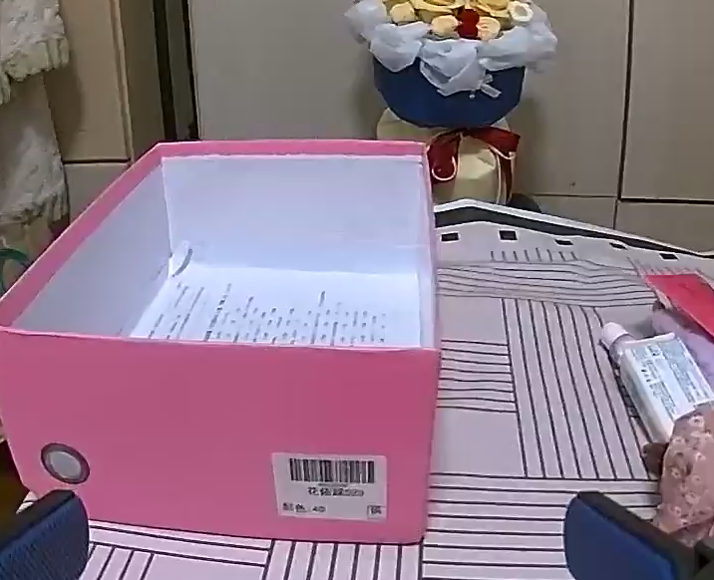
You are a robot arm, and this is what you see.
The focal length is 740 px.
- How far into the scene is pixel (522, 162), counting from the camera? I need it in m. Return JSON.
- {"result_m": 1.21}
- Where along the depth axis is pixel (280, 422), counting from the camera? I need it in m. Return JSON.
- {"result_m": 0.31}
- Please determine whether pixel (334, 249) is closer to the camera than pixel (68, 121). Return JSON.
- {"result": true}
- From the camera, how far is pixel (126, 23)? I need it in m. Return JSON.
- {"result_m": 1.26}
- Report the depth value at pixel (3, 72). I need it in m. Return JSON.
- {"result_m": 1.10}
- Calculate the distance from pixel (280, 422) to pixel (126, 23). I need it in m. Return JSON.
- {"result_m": 1.16}
